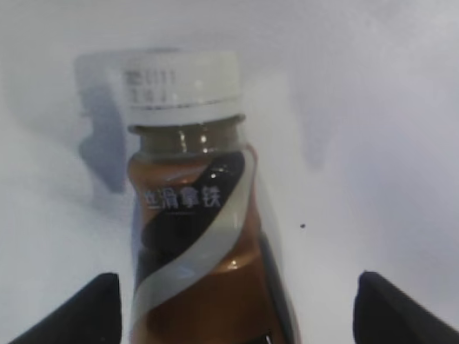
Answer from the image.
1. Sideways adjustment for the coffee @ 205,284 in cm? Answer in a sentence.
The arm's lateral step to align the jaws with the coffee @ 205,284 is 0.9 centimetres to the left.
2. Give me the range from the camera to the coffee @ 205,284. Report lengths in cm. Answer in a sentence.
The distance between the lens and the coffee @ 205,284 is 11.7 centimetres.
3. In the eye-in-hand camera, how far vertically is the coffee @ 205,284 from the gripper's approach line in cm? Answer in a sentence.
The vertical component of the coffee @ 205,284's offset from the gripper axis, in the wrist image, is 0.7 centimetres up.
